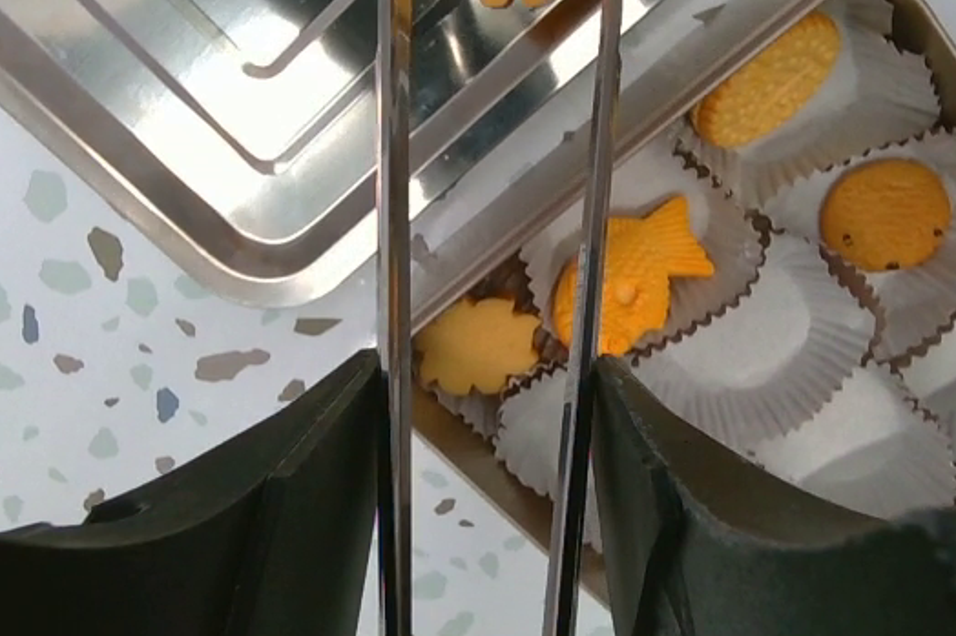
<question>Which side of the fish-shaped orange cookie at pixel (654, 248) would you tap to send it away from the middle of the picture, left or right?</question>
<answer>left</answer>
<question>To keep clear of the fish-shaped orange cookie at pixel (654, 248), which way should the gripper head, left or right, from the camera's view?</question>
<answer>left</answer>
